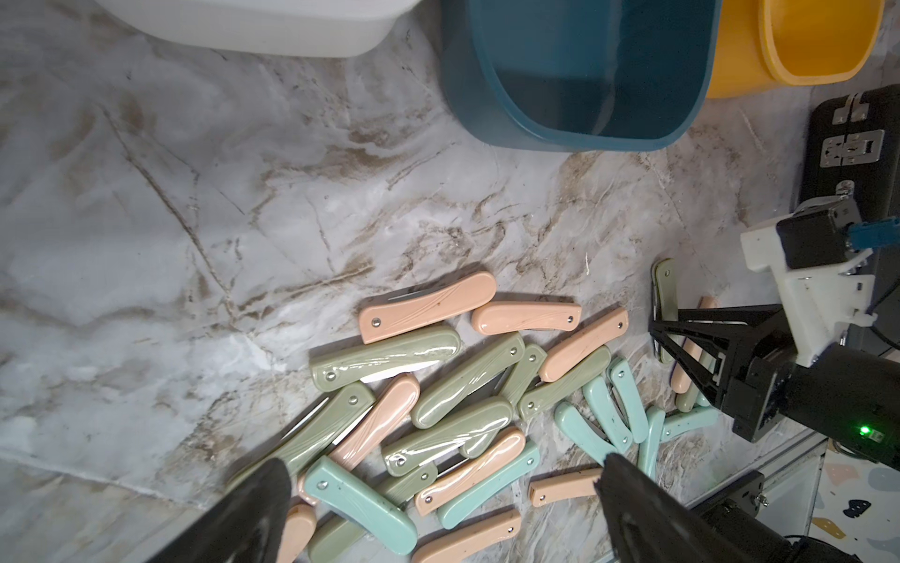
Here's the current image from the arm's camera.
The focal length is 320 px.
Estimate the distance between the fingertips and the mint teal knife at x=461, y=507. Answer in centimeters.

18.5 centimetres

